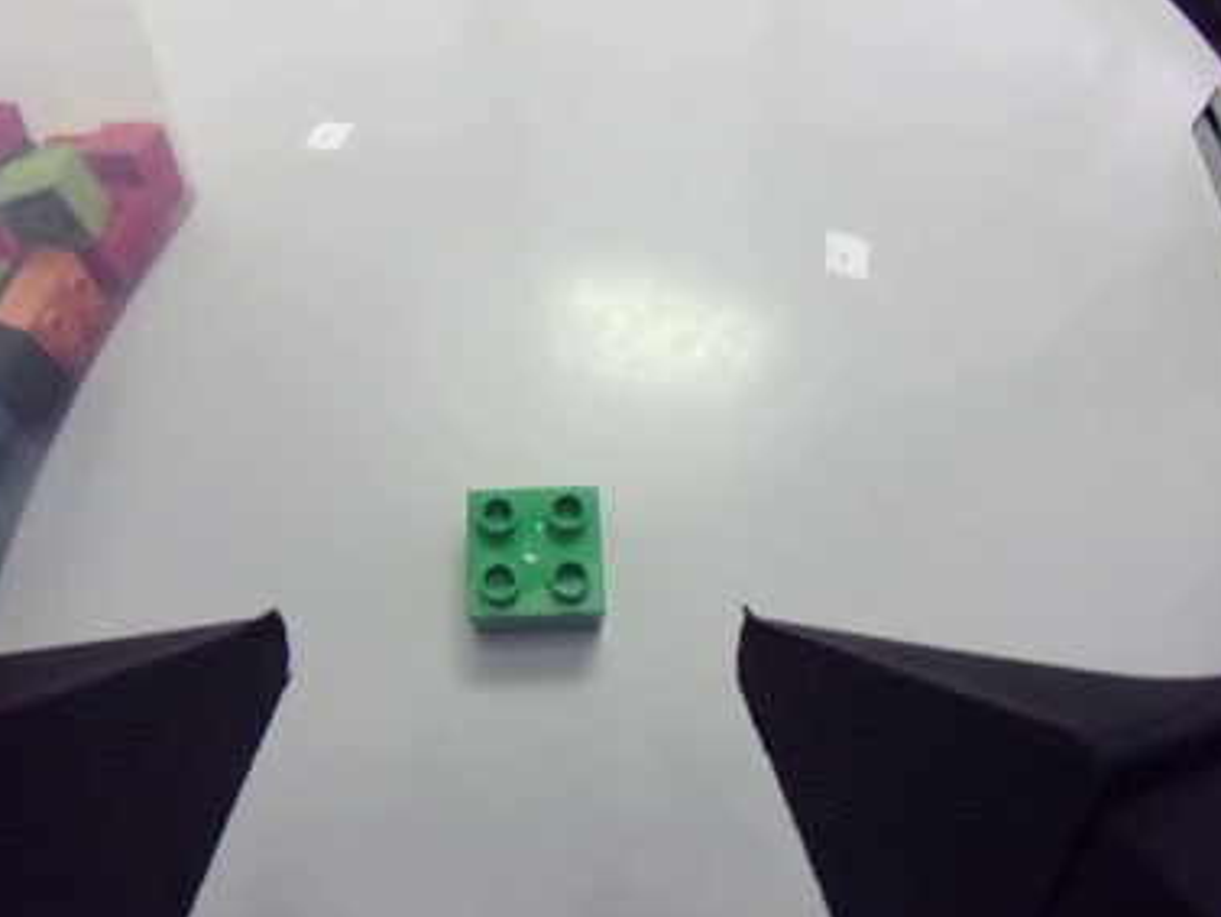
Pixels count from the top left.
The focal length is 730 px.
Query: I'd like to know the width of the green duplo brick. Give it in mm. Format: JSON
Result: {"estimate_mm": 31}
